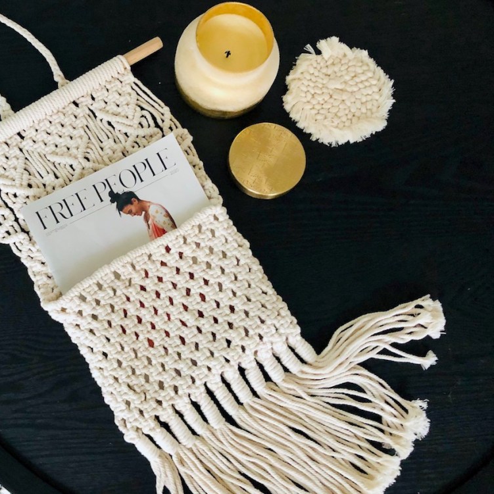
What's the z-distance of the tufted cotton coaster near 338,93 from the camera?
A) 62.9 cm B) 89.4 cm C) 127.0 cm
B
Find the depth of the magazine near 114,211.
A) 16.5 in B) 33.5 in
B
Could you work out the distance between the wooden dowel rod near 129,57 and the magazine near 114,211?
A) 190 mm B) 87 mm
A
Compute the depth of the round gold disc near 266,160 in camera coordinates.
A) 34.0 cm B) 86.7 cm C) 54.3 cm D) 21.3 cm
B
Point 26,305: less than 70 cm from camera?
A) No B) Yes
A
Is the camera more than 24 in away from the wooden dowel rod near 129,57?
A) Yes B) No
A
